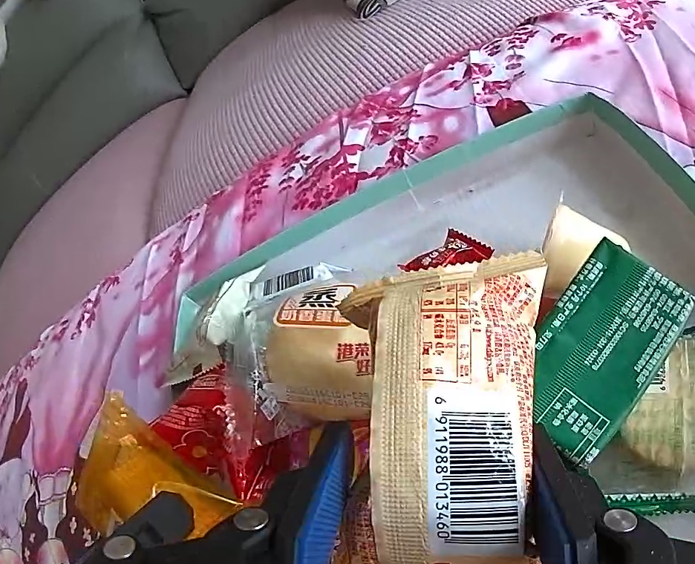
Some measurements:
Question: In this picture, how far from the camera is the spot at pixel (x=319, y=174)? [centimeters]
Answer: 33.9 centimeters.

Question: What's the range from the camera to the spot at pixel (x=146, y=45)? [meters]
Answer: 0.850 meters.

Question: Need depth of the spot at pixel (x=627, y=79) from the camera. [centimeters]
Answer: 25.2 centimeters.

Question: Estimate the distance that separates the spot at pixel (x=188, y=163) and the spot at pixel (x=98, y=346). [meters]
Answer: 0.243 meters.

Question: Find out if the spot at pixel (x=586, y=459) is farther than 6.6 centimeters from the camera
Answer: Yes.

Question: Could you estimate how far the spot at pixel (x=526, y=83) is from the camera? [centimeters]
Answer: 29.7 centimeters.

